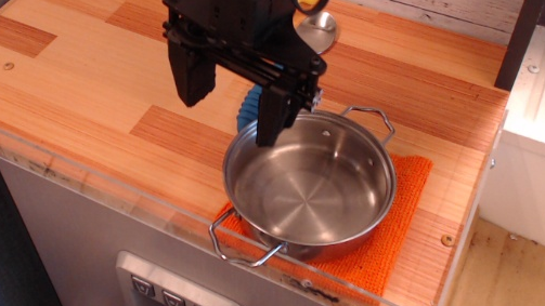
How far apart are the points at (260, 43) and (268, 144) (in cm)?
6.2
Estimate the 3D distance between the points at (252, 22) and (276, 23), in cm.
2.6
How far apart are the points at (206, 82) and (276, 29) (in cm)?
7.1
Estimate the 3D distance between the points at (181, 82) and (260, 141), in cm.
5.8
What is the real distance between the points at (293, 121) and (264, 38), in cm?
6.1
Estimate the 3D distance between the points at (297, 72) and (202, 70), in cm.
7.1
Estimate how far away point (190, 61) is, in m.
0.372
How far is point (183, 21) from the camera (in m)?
0.369
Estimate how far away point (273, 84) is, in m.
0.340
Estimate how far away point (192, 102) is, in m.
0.397
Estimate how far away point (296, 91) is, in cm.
34.4
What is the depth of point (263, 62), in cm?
35.8
